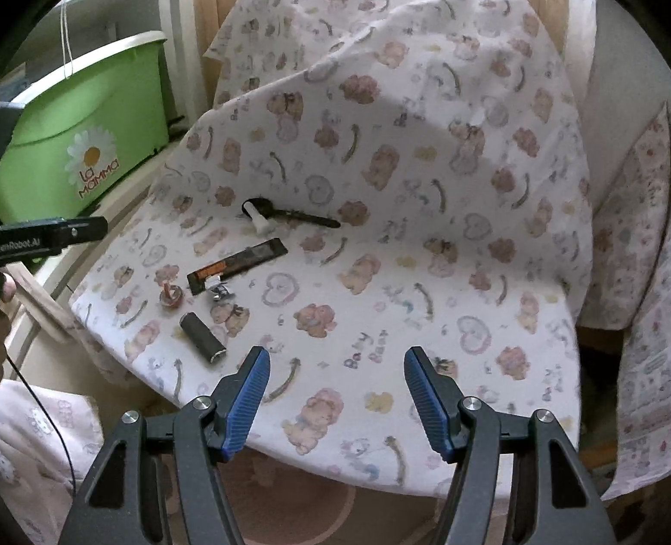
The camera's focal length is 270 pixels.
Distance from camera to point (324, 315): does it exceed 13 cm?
yes

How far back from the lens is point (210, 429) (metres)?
approx. 0.063 m

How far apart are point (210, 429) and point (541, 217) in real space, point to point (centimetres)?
approx. 29.9 cm

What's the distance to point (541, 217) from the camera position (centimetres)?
approx. 20.1 cm

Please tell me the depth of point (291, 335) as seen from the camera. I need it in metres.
approx. 0.197 m

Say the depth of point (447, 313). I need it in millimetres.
approx. 207 mm

